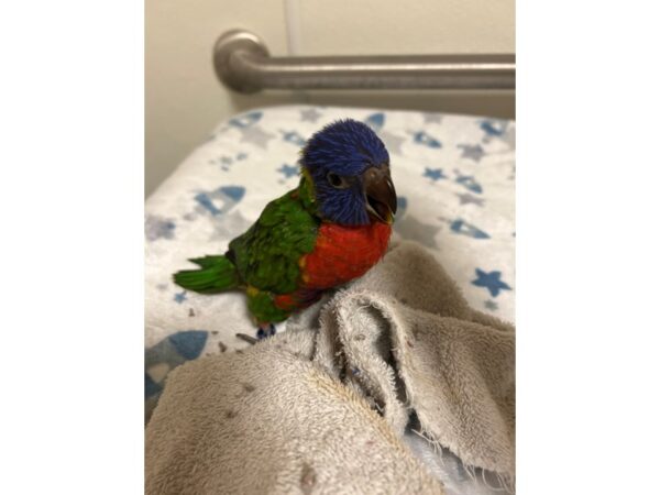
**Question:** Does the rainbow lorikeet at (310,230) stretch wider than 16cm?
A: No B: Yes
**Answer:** A

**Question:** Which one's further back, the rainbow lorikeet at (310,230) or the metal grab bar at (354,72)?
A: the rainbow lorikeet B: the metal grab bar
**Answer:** B

